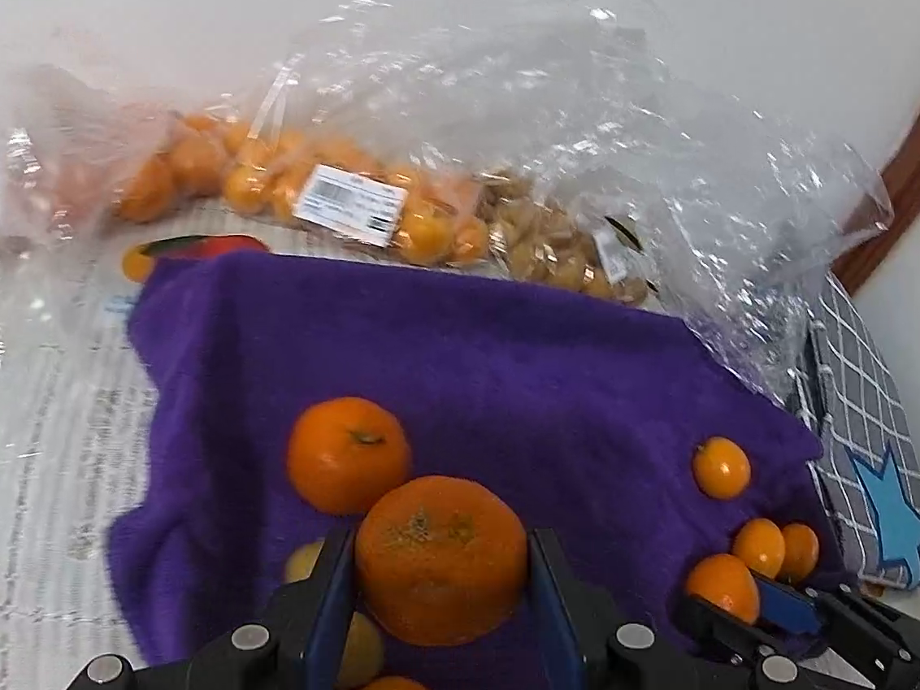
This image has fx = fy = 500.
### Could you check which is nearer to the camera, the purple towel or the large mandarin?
large mandarin

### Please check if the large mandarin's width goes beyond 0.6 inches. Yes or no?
Yes.

